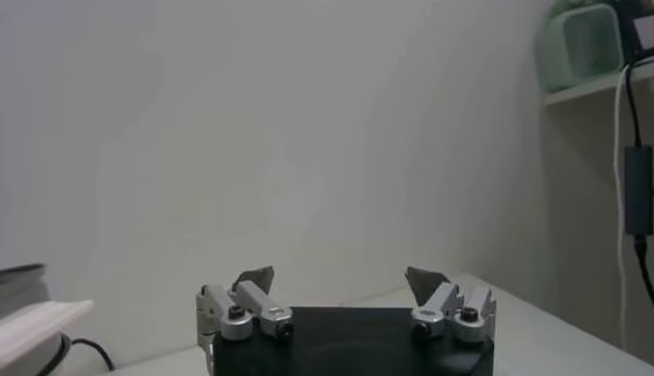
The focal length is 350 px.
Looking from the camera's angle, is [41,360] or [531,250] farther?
[531,250]

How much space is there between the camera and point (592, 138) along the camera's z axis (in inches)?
29.14

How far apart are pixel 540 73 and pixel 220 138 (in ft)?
2.099

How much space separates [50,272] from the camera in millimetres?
565

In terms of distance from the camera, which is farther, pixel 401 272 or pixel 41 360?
pixel 401 272

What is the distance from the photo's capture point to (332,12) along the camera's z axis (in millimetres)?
630

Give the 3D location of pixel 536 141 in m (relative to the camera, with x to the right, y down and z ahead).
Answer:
(0.430, -0.094, 0.719)

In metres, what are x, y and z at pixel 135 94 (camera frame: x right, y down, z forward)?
(-0.316, -0.153, 0.574)

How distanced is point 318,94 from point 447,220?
13.65 inches

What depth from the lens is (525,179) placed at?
0.721 m

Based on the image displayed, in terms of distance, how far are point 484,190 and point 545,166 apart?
0.147m

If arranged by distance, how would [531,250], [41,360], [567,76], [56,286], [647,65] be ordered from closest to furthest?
[41,360] < [647,65] < [56,286] < [567,76] < [531,250]

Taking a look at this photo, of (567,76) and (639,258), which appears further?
(567,76)

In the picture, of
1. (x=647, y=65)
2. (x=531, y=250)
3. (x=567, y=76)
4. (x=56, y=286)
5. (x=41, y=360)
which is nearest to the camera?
(x=41, y=360)

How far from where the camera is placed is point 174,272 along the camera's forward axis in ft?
1.950

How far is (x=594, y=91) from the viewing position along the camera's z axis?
584 millimetres

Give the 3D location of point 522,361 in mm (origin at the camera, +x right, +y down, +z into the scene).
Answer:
(221, 196, 393)

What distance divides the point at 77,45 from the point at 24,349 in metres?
0.534

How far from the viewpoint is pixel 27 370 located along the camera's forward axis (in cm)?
23.6

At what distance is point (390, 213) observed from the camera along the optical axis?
66.8 centimetres

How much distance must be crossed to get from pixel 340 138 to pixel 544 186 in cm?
44.5

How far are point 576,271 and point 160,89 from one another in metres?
0.904

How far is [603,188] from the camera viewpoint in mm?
755
